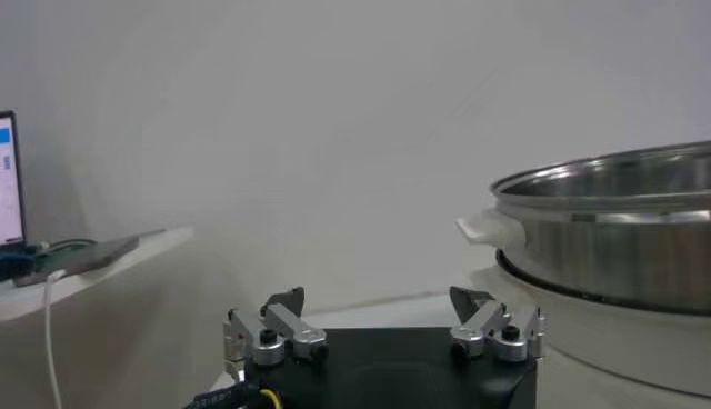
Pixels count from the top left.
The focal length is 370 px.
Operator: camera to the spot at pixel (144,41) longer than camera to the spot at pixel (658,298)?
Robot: Yes
